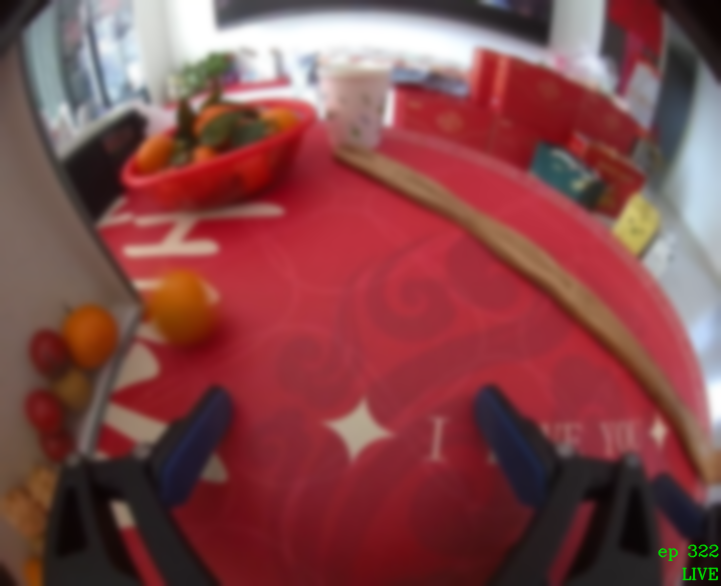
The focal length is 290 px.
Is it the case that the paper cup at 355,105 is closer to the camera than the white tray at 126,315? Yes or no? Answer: no
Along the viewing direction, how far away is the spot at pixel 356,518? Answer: about 8.2 cm
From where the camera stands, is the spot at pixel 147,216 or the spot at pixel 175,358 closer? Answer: the spot at pixel 175,358
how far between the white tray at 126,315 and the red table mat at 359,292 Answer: about 13.9 cm
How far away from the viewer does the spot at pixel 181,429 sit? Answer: about 7.2 cm
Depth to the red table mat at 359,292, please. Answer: about 14.7 cm
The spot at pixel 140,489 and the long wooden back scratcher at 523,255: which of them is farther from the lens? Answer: the long wooden back scratcher at 523,255
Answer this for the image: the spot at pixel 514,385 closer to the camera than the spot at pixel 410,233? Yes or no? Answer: yes
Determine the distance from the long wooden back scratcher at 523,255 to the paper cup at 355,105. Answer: about 18.5 cm
